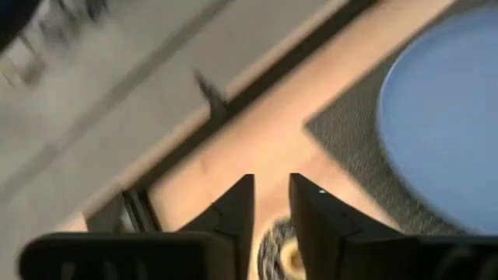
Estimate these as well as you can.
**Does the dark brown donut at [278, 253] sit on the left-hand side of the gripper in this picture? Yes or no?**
no

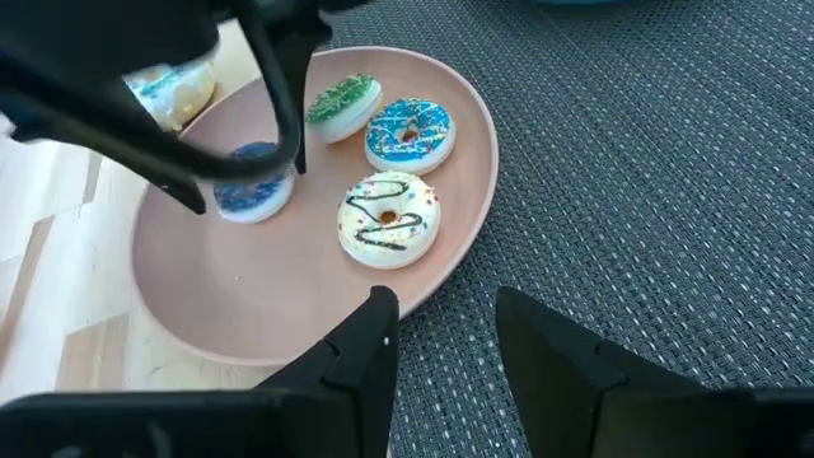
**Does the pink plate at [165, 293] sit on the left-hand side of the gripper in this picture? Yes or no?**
yes

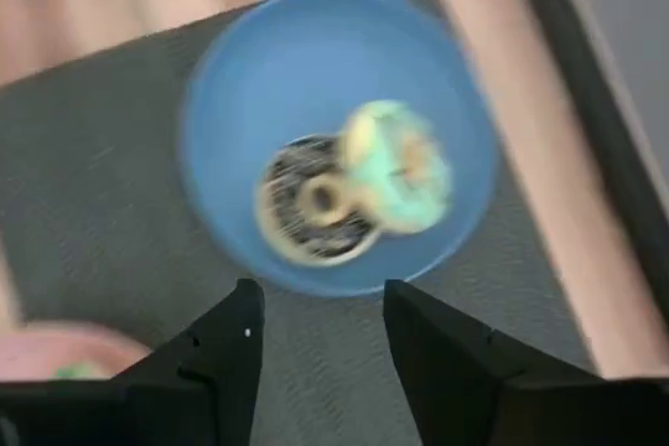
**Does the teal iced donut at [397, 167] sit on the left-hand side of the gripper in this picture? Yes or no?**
no

